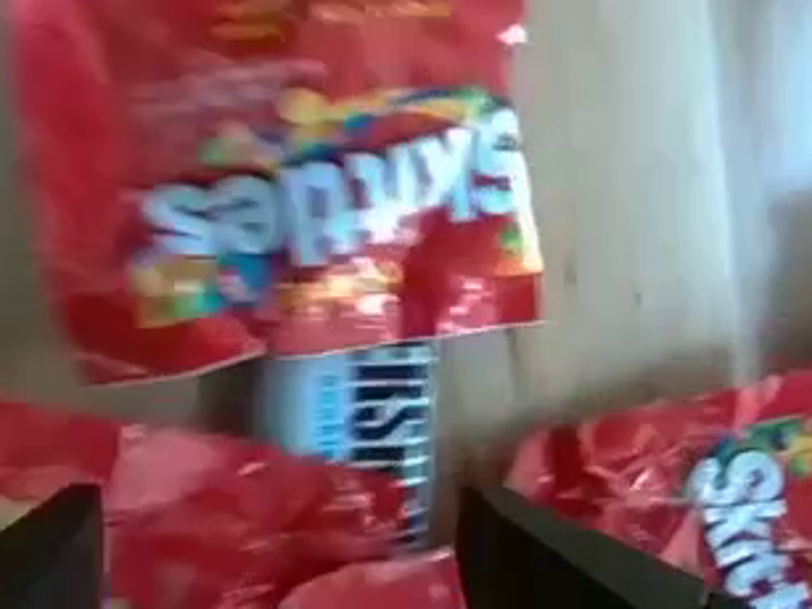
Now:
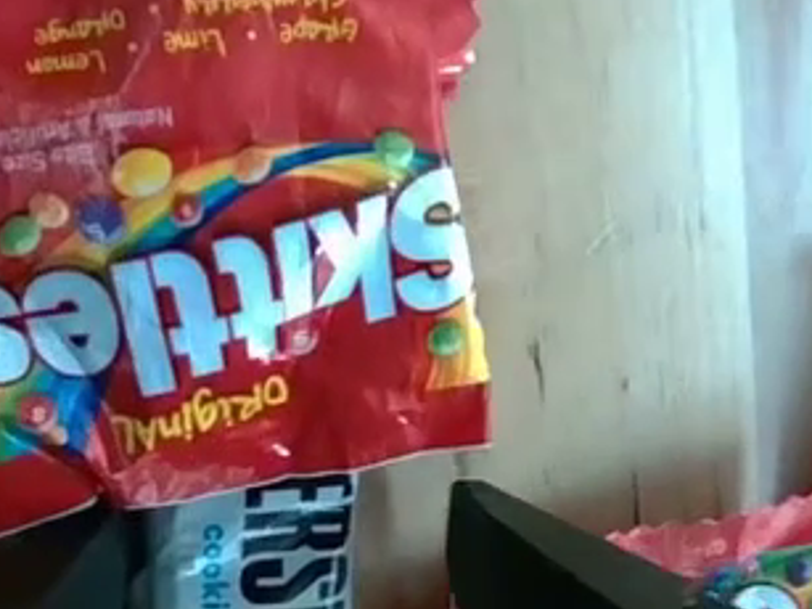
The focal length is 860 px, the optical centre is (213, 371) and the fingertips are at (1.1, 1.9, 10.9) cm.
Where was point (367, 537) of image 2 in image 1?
[448, 394]
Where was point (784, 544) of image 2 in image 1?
[769, 415]
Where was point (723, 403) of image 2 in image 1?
[712, 300]
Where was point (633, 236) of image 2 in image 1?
[640, 171]
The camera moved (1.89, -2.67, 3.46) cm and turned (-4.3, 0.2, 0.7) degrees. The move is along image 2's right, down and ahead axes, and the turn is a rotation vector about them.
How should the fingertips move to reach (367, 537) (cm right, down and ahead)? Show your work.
Same point in image 1: (448, 394)
Lens distortion: small
With the camera's turn undone = (448, 394) rotated by (4.3, -0.2, -0.7) degrees = (445, 327)
Disparity in y = 327 - 537 = -210 px
Pixels from centre = 327 - 371 = -44 px
Depth = (focal length * move down - pixels from centre * move ahead) / disparity = (860 * (-2.67) - (-44) * 3.46) / (-210) = (-2296.2 - (-152.24)) / (-210) = -2143.96 / (-210) = 10.2 cm
Right of the camera = (x - centre x) * depth / focal length = (367 - 213) * 10.2 / 860 = 1.8 cm
Down from the camera = (y - centre y) * depth / focal length = (537 - 371) * 10.2 / 860 = 2.0 cm
From the fingertips = (right, down, depth) - fingertips = (1.8, 2.0, 10.2) - (1.1, 1.9, 10.9) = (0.7, 0.1, -0.7) cm
Would the fingertips close on that exact spot? yes
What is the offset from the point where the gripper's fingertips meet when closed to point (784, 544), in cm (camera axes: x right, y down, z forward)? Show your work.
Same point in image 1: (769, 415)
Lens distortion: small
With the camera's turn undone = (769, 415) rotated by (4.3, -0.2, -0.7) degrees = (764, 344)
Disparity in y = 344 - 544 = -200 px
Pixels from centre = 344 - 371 = -27 px
Depth = (focal length * move down - pixels from centre * move ahead) / disparity = (860 * (-2.67) - (-27) * 3.46) / (-200) = (-2296.2 - (-93.42)) / (-200) = -2202.78 / (-200) = 11.0 cm
Right of the camera = (x - centre x) * depth / focal length = (784 - 213) * 11.0 / 860 = 7.3 cm
Down from the camera = (y - centre y) * depth / focal length = (544 - 371) * 11.0 / 860 = 2.2 cm
From the fingertips = (right, down, depth) - fingertips = (7.3, 2.2, 11.0) - (1.1, 1.9, 10.9) = (6.2, 0.3, 0.1) cm
Would the fingertips close on that exact spot? no
